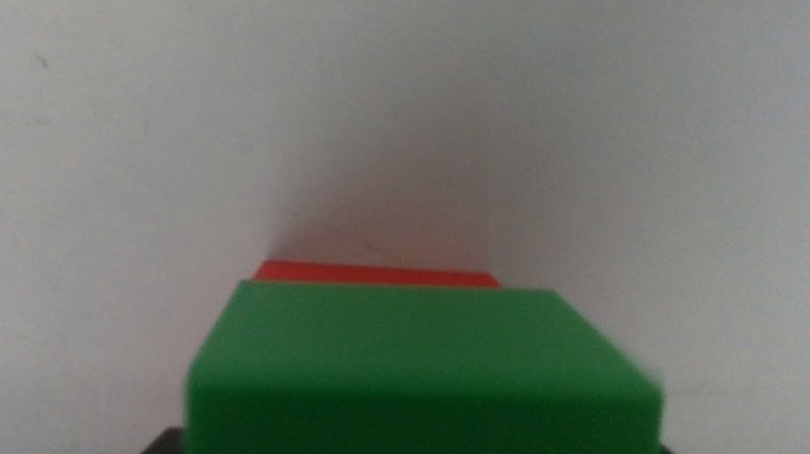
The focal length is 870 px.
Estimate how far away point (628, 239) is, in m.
0.186
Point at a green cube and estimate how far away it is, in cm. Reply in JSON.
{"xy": [422, 420], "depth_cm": 9.4}
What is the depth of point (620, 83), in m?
0.184
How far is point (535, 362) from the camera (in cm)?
10.7
